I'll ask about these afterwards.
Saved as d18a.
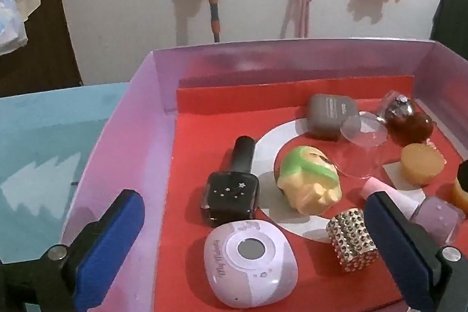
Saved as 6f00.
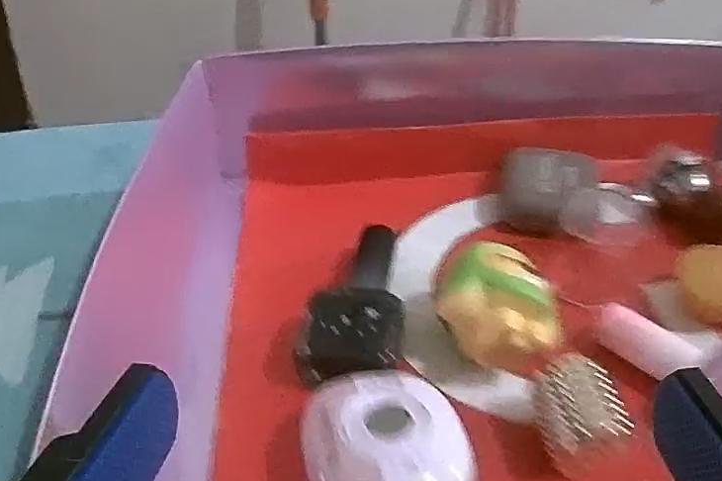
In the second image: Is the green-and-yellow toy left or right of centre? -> right
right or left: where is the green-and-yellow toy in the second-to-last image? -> right
